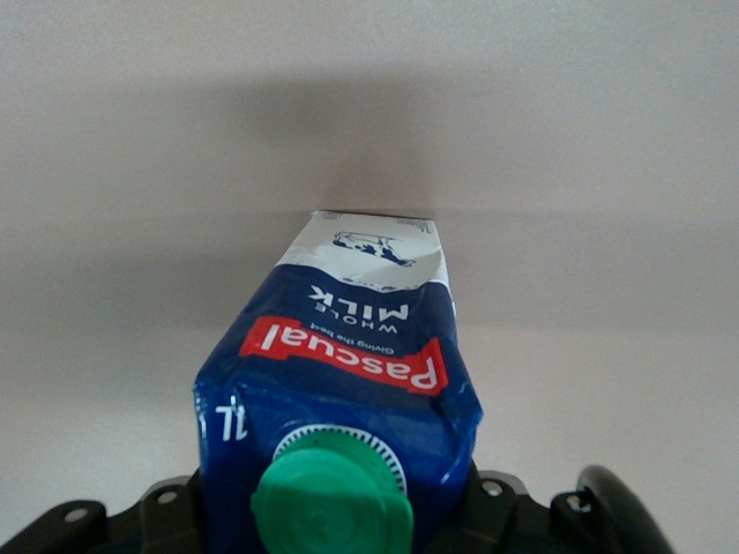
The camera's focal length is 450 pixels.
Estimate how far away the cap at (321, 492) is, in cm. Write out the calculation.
True size ≈ 3.5 cm
Edges: (254, 492), (402, 492)
Apparent size = 402 − 254 = 148 px
Depth = focal length × true size ÷ apparent size = 450 × 3.5 ÷ 148 = 10.6 cm
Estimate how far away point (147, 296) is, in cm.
30.7
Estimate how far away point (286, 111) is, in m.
0.24
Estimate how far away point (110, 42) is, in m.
0.23
